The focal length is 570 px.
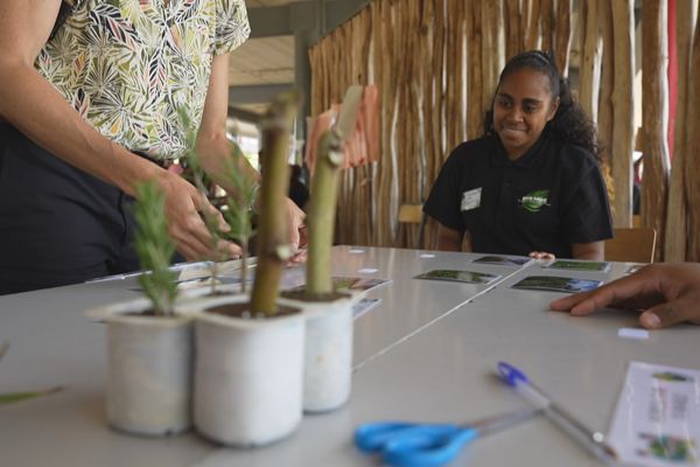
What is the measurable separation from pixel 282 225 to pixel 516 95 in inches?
77.7

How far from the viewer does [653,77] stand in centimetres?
244

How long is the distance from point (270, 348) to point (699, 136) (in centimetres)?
241

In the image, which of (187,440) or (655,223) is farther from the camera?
(655,223)

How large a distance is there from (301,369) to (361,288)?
2.25 ft

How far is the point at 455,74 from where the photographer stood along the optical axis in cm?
378

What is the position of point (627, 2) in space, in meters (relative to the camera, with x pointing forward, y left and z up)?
(2.57, -1.24, 1.04)

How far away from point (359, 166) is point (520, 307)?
4223 mm

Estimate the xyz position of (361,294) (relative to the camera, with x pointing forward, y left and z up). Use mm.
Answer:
(509, -10, -55)

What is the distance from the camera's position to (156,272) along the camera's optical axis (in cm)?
42

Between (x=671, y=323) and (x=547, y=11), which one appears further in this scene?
(x=547, y=11)

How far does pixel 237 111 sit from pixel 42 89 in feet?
43.6

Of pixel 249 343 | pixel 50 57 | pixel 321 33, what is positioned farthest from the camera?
pixel 321 33

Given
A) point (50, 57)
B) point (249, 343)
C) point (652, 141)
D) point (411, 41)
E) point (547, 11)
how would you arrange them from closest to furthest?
1. point (249, 343)
2. point (50, 57)
3. point (652, 141)
4. point (547, 11)
5. point (411, 41)

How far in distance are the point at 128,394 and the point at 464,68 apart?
363 centimetres

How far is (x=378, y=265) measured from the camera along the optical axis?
4.87ft

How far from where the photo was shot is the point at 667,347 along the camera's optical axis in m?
0.72

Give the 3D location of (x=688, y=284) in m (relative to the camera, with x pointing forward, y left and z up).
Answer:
(0.84, -0.50, -0.07)

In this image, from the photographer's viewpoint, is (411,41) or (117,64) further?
(411,41)

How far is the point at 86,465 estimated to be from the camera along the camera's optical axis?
15.6 inches

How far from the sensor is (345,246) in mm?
2004

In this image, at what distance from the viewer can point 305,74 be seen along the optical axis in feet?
21.6

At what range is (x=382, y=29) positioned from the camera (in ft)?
15.1
